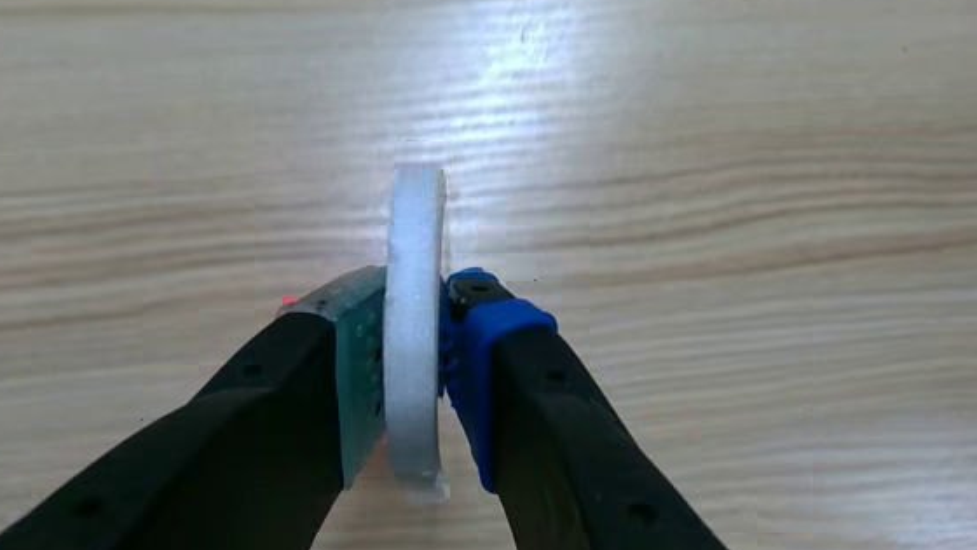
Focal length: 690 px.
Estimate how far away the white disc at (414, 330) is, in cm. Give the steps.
True size ≈ 5.1 cm
Endpoints: (414, 166), (414, 486)
Size in pixels = 486 - 166 = 320 px
Distance from the camera = focal length * true size / size in pixels = 690 * 5.1 / 320 = 11.0 cm
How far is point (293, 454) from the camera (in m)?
0.096
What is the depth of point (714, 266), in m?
0.202
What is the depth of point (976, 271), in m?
0.212
